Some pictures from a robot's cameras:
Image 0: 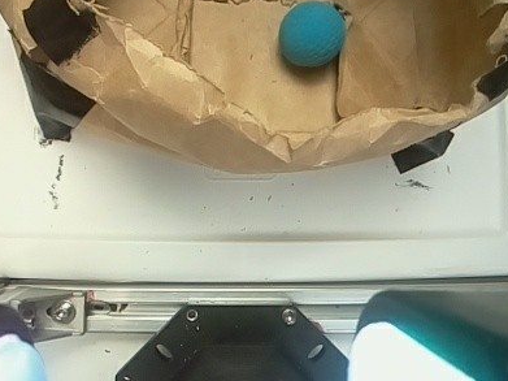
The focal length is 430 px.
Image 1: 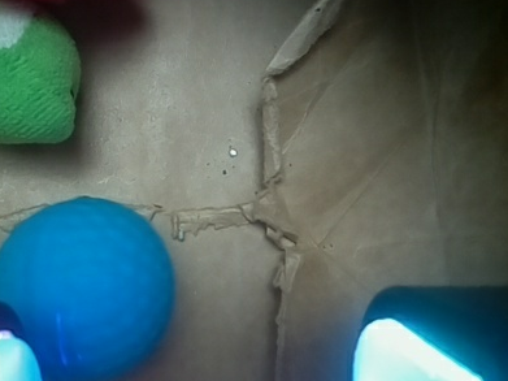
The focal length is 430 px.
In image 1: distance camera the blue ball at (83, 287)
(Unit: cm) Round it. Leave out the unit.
8
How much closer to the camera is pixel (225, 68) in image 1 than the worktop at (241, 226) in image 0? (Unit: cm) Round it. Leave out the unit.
16
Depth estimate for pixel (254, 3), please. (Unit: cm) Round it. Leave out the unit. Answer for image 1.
12
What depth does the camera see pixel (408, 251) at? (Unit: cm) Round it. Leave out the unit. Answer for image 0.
30
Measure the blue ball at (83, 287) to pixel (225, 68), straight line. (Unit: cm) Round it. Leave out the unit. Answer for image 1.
7
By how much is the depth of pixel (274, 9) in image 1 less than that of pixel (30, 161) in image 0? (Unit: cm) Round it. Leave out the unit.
14
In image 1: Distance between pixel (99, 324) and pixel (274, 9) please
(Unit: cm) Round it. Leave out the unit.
10
